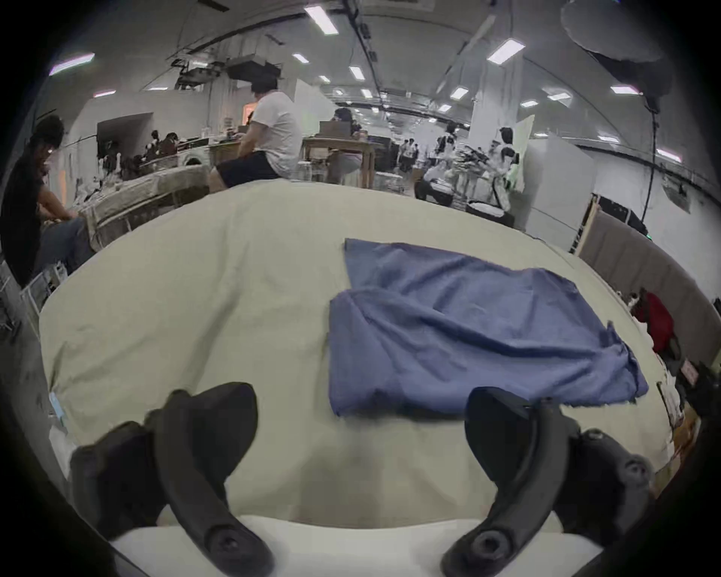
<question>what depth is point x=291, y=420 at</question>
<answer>0.142 meters, roughly.</answer>
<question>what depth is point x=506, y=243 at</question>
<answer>0.643 meters, roughly.</answer>
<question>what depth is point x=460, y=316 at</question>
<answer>0.265 meters, roughly.</answer>
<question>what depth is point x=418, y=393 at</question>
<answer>0.162 meters, roughly.</answer>
